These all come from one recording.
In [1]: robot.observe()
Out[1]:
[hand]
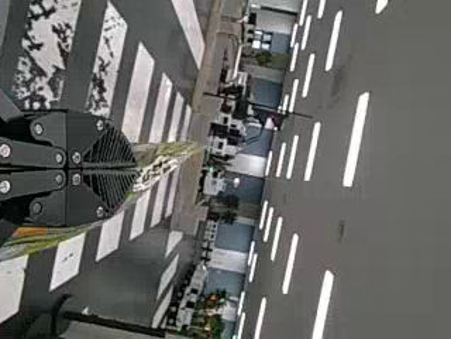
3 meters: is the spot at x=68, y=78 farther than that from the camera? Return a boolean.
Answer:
False
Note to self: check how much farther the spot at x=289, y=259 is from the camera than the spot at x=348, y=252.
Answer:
Around 2.85 meters.
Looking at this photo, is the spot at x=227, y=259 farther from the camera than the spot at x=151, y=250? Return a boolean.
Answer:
True
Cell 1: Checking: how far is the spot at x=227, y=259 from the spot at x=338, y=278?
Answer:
Around 10.98 meters.
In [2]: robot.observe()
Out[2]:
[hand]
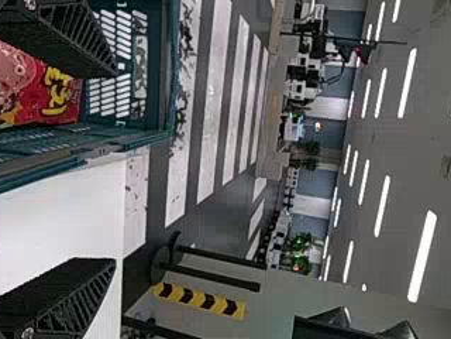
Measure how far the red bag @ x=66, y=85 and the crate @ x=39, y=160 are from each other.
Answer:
Around 0.17 meters.
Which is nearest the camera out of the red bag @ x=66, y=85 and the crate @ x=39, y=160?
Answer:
The crate.
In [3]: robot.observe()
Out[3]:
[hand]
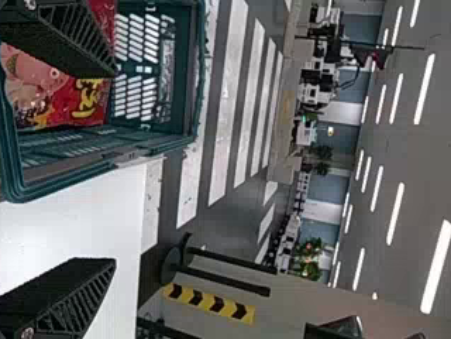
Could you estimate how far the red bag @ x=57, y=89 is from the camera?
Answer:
Around 0.34 meters.
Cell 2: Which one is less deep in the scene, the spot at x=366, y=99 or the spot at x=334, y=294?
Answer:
The spot at x=334, y=294.
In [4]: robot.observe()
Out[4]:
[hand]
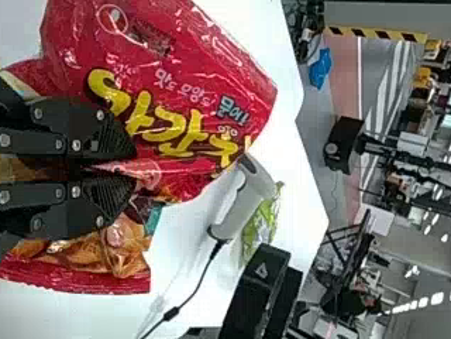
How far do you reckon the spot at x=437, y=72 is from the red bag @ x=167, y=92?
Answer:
Around 11.06 meters.
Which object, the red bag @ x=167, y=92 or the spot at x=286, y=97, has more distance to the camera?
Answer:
The spot at x=286, y=97.
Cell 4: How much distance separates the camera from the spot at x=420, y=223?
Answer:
Around 8.58 meters.
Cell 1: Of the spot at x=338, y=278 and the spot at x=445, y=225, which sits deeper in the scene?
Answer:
The spot at x=338, y=278.
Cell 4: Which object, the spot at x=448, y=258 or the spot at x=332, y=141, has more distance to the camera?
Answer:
The spot at x=448, y=258.
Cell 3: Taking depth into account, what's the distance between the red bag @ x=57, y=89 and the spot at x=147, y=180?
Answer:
Around 1.78 meters.
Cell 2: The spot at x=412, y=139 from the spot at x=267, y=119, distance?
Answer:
Around 2.93 meters.
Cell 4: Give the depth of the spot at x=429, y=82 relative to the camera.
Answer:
Around 8.80 meters.
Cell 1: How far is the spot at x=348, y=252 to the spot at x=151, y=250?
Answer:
Around 3.30 meters.
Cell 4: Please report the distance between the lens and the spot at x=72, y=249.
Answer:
Around 0.22 meters.
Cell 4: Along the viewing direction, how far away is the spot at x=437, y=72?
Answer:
Around 8.82 meters.
